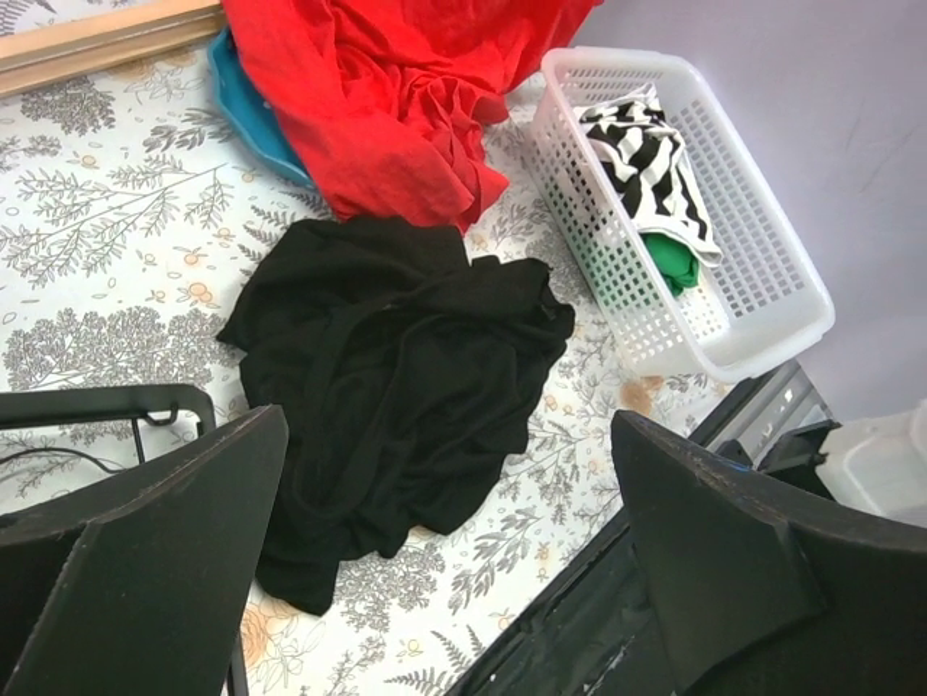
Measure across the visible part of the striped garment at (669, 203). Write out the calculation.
True span ≈ 19.6 cm
Opposite edges: (614, 100), (701, 262)
Span in the image = √((701 − 614)² + (262 − 100)²) = 184 px
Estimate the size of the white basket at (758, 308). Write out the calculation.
True span ≈ 34.9 cm
Opposite edges: (587, 48), (750, 376)
Span in the image = √((750 − 587)² + (376 − 48)²) = 366 px
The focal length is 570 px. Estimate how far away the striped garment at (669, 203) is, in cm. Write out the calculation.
Distance from the camera = focal length × true span ÷ span in the image = 570 × 19.6 ÷ 184 = 60.7 cm
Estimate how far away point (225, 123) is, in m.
0.455
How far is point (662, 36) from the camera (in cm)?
66.8
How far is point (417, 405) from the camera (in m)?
0.389
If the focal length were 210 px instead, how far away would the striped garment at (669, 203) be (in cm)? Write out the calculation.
Distance from the camera = focal length × true span ÷ span in the image = 210 × 19.6 ÷ 184 = 22.4 cm
